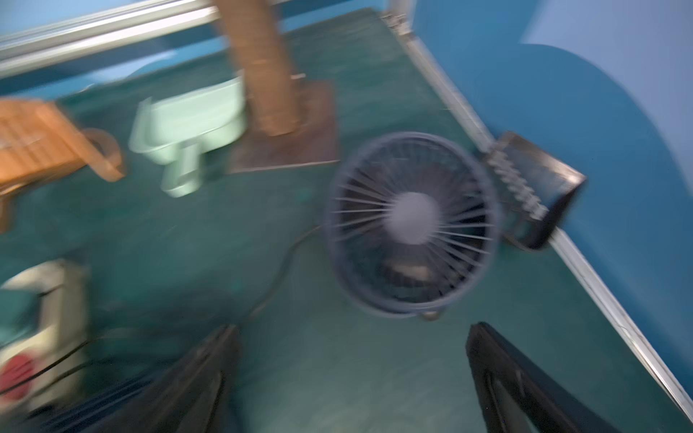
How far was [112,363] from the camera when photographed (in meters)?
0.237

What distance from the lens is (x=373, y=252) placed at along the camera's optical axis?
19.1 cm

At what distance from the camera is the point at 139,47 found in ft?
1.267

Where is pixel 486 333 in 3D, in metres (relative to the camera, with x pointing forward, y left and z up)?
(0.089, -0.052, -0.042)

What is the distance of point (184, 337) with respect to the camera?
0.245 m

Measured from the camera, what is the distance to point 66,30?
33.0cm

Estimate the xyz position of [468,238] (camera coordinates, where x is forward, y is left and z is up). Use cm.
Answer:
(19.5, -9.9, -2.1)

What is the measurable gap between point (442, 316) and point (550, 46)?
0.275m

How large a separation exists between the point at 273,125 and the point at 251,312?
0.213m

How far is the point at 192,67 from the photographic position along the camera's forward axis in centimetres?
41.0

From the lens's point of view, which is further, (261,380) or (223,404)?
(261,380)

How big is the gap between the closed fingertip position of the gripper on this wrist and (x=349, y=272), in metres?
0.093

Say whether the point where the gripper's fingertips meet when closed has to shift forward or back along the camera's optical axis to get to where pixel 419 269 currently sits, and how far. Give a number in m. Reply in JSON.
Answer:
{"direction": "forward", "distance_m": 0.093}

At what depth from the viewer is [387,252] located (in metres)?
0.190

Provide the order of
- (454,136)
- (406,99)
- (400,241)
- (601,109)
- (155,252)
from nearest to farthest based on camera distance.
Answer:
(400,241) → (601,109) → (155,252) → (454,136) → (406,99)

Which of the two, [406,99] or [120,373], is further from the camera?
[406,99]

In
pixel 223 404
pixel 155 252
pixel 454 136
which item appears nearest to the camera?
pixel 223 404

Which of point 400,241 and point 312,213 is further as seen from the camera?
point 312,213

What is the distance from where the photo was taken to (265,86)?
0.264 metres

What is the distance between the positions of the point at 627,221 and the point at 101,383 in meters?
0.518

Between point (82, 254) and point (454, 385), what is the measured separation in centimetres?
42.3

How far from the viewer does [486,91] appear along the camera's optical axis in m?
0.334

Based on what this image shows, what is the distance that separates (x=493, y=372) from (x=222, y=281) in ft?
0.857

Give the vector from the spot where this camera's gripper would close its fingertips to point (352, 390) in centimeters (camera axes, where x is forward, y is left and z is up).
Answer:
(13.0, -0.3, -10.4)

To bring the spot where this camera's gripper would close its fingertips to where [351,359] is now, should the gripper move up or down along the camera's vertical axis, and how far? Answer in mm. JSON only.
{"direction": "down", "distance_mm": 84}

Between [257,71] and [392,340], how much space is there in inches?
11.30

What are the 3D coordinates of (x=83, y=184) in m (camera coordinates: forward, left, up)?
(0.321, 0.346, 0.032)
